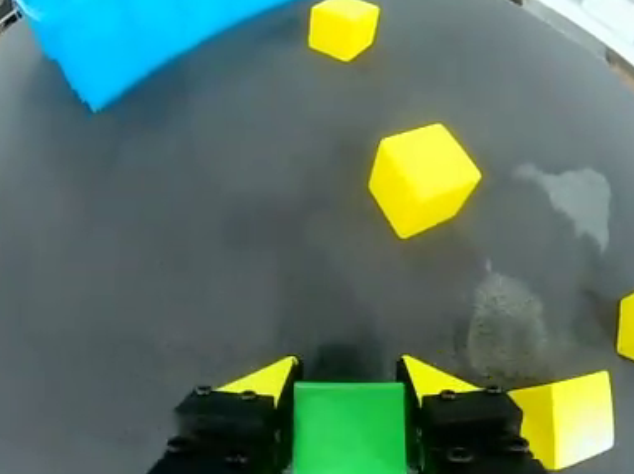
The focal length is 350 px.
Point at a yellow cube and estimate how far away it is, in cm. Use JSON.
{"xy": [425, 176], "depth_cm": 11.6}
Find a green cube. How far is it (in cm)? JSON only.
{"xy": [347, 421], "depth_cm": 8.4}
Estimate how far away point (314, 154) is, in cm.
15.0
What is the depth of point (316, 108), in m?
0.17
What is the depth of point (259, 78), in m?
0.17
